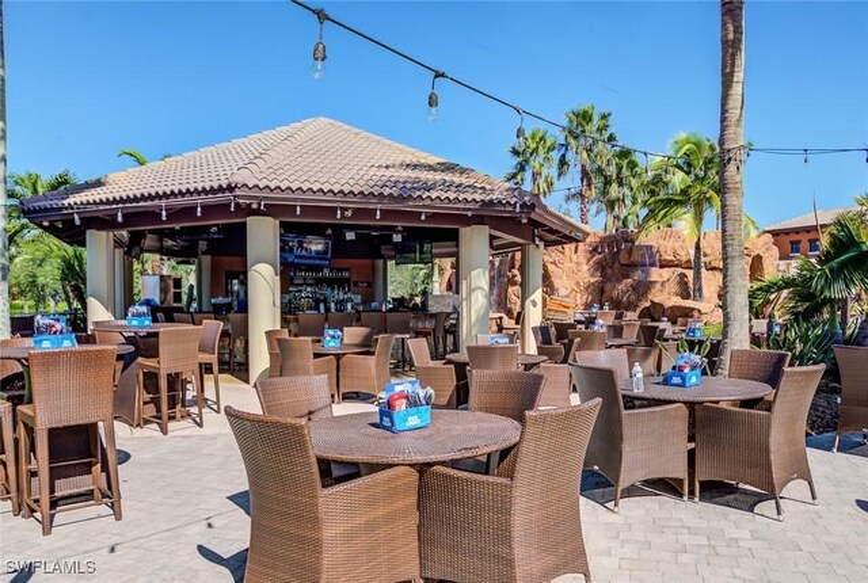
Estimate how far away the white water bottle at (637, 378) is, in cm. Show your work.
Opposite edges: (636, 362), (638, 392)
Real size ~ 21.9 cm
Apparent size = sqrt((638 - 636)**2 + (392 - 362)**2) = 30 px
Focal length ~ 590 px
Distance from the camera = focal length * real size / apparent size = 590 * 21.9 / 30 = 430.7 cm
